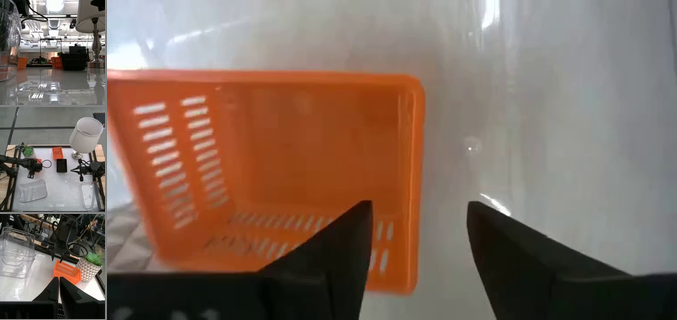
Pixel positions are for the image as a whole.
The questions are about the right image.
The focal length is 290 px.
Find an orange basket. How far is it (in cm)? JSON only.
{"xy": [276, 169], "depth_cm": 20.9}
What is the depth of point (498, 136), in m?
0.180
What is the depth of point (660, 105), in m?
0.161
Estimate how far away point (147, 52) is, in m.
0.192
